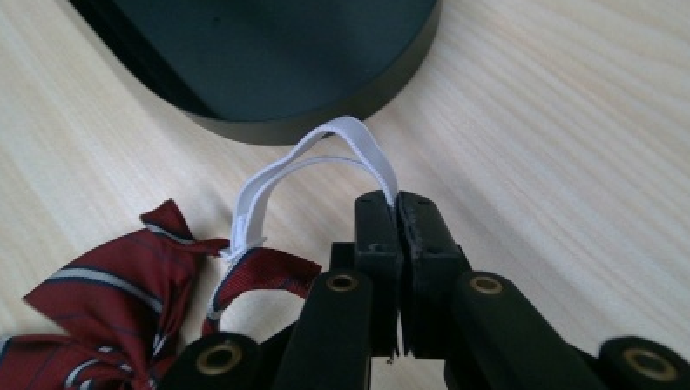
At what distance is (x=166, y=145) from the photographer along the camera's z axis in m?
0.183

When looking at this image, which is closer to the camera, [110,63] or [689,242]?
[689,242]

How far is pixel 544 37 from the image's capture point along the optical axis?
168 mm

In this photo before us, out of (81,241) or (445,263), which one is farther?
(81,241)

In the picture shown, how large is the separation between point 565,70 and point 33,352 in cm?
26.1

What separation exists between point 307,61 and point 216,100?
0.047 metres

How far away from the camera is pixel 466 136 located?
0.540 ft

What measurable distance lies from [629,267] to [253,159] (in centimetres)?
16.3

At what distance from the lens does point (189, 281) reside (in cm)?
16.5

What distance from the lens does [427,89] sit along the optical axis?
0.561 ft

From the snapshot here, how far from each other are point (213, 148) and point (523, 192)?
140mm

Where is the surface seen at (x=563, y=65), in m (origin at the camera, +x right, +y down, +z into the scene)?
(0.097, -0.058, 0.165)

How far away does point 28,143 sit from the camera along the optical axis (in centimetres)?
19.4

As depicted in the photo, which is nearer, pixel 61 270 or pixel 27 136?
pixel 61 270

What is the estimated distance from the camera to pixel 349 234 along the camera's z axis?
0.163 metres

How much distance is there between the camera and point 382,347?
0.076 metres

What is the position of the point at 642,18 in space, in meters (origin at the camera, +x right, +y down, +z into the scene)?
(0.132, -0.079, 0.164)

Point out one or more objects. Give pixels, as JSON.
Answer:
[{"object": "white elastic strap", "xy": [311, 155]}]
